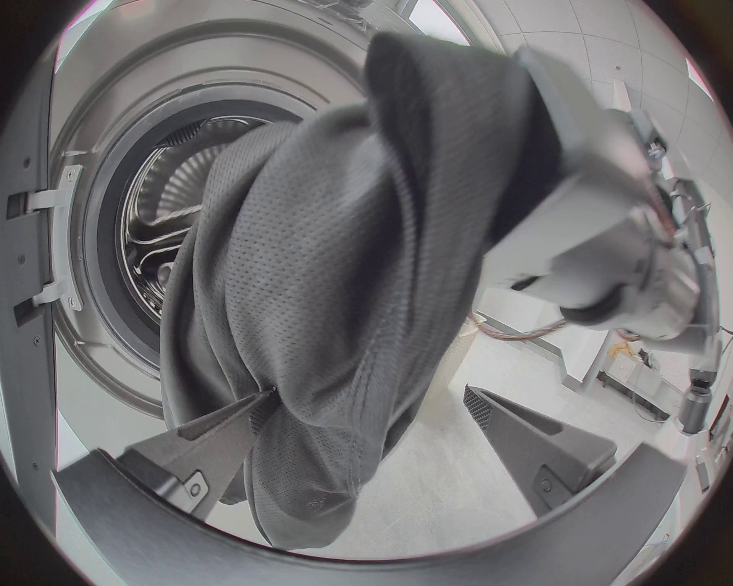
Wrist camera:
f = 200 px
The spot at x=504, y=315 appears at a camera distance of 2079 millimeters.
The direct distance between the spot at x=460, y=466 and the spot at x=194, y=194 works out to 939 millimeters.
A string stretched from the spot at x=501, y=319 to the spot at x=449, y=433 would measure 2049 millimeters.
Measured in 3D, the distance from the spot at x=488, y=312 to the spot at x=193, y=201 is 2647 millimeters.
